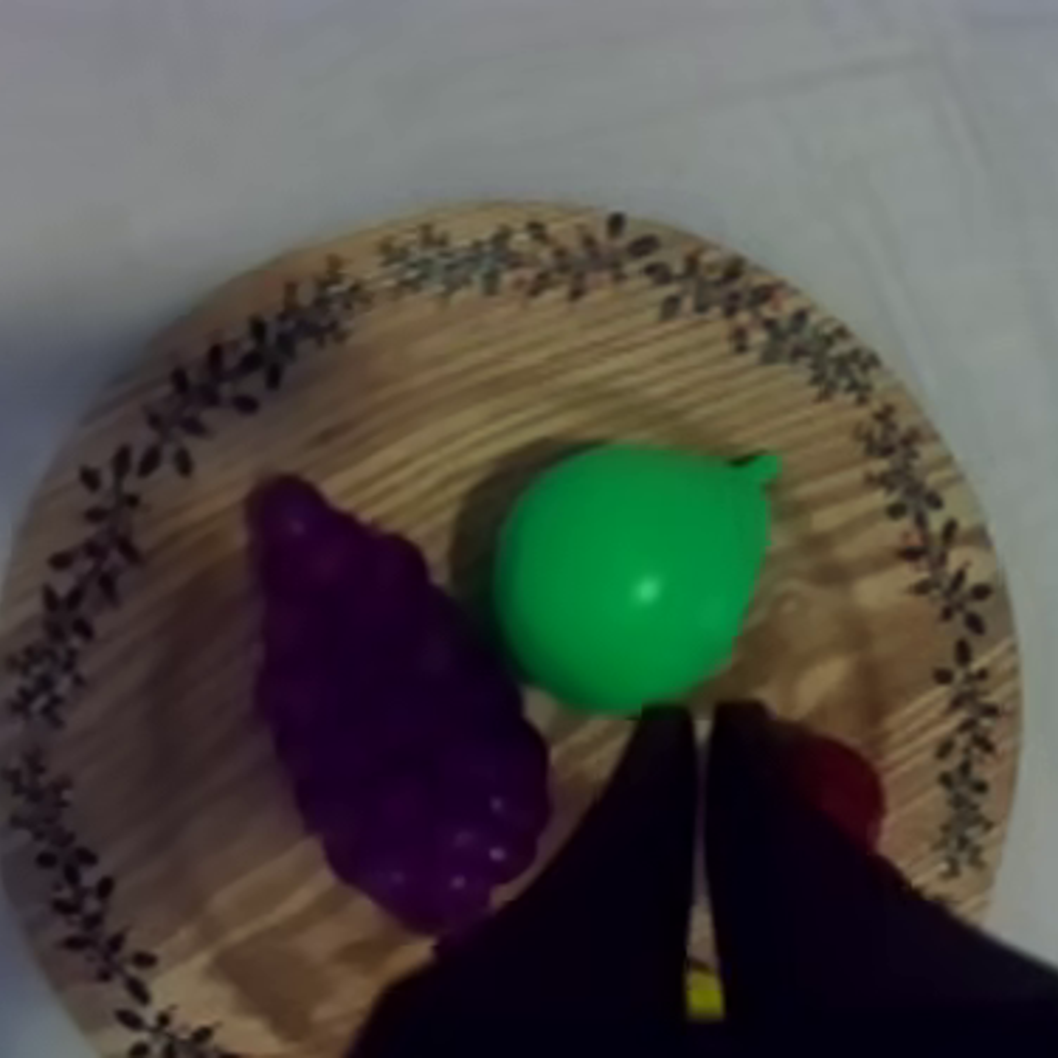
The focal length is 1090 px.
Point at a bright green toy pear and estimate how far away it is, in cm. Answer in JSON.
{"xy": [628, 572], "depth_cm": 26.9}
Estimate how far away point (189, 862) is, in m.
0.28
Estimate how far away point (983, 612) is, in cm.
35.8
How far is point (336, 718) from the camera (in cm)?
25.7
